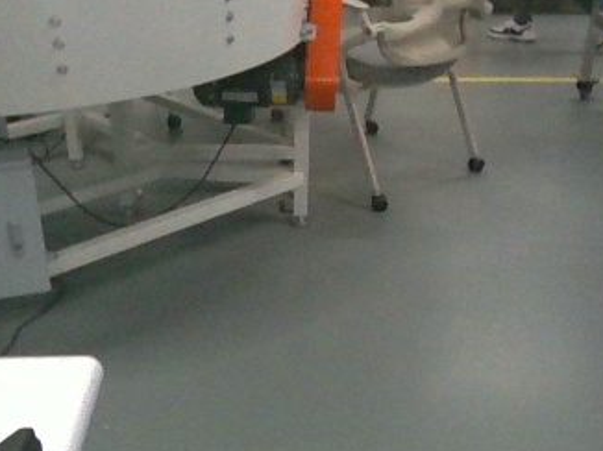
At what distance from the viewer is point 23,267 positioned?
1.646 metres

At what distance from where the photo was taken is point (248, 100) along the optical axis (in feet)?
6.632

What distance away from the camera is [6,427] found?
18.12 inches

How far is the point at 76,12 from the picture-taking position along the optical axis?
4.606 feet

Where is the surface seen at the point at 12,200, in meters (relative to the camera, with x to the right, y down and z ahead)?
(-0.610, -0.051, 1.573)

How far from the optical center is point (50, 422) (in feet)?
1.524

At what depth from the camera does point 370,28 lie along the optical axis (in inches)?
87.58

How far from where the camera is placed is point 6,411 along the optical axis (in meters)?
0.473

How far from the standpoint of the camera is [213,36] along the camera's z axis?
160.2cm

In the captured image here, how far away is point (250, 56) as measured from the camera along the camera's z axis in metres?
1.718
